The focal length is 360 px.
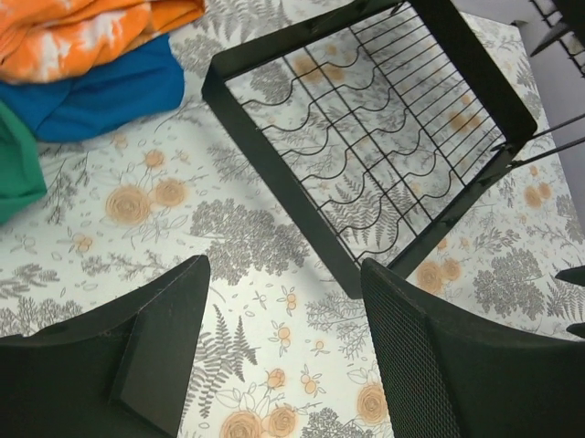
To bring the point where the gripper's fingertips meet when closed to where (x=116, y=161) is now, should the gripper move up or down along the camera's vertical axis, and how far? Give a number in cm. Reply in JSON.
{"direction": "up", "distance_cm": 7.8}

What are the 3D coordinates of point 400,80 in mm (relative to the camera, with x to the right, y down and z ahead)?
(169, -208, 522)

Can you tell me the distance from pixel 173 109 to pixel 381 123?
0.28m

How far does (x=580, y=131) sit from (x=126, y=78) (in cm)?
76.4

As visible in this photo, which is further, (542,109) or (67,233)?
(542,109)

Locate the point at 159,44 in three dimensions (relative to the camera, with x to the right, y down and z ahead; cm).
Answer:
(-13.2, -18.6, 37.1)

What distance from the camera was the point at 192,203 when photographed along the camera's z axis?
0.36 metres

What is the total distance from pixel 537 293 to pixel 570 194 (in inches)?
9.86

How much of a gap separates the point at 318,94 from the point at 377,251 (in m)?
0.21

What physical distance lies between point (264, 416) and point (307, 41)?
1.349 feet

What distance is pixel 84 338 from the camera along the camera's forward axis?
0.218 feet

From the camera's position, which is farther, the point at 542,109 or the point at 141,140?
the point at 542,109

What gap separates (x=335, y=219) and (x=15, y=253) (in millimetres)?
315

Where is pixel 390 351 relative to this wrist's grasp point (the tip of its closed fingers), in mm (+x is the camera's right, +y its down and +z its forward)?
(33, 21, -43)

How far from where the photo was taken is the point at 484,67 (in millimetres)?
529

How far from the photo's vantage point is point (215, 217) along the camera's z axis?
370mm

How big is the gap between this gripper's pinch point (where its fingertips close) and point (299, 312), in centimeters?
24.2

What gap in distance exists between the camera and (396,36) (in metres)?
0.55

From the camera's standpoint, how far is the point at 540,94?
71.4 cm

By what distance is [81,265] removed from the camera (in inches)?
12.30

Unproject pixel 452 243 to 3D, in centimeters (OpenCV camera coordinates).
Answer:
(22.9, 2.9, 49.1)

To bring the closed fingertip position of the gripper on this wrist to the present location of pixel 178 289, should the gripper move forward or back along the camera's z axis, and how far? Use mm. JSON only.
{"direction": "back", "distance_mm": 37}

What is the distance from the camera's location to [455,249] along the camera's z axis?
1.608ft

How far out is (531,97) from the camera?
66.6 centimetres

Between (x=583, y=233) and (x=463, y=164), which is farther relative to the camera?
(x=583, y=233)

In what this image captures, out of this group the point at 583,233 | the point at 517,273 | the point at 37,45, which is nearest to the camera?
the point at 37,45

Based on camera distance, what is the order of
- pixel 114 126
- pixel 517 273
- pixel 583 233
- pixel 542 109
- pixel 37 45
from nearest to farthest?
pixel 37 45, pixel 114 126, pixel 517 273, pixel 583 233, pixel 542 109
